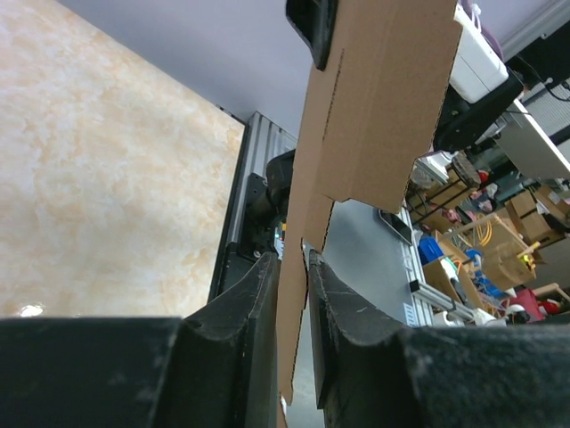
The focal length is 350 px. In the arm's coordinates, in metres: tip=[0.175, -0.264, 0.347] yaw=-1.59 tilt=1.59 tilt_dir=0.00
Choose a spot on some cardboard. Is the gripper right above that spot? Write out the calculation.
Cardboard: at (388, 67)
Going straight down, the gripper lands at: (96, 408)
Offset right in the picture ≈ -0.011 m, ignoring height (the point only appears right of the landing spot because of the viewpoint)
Offset up in the picture ≈ 0.040 m
Picture right, in the arm's axes = (cos(yaw), sin(yaw)) = (cos(-1.59), sin(-1.59)) = (-0.019, -1.000)
Picture up, in the arm's axes = (-sin(yaw), cos(yaw)) = (1.000, -0.019)
Move = offset right × picture right + offset up × picture up = -0.011 × (-0.019, -1.000) + 0.040 × (1.000, -0.019) = (0.040, 0.010) m
Goal = tip + move = (0.175, -0.264) + (0.040, 0.010) = (0.215, -0.254) m
Distance to move = √(0.040² + 0.010²) = 0.041 m
Lined up (within 0.02 m)? 0.041 ≥ 0.02, so no
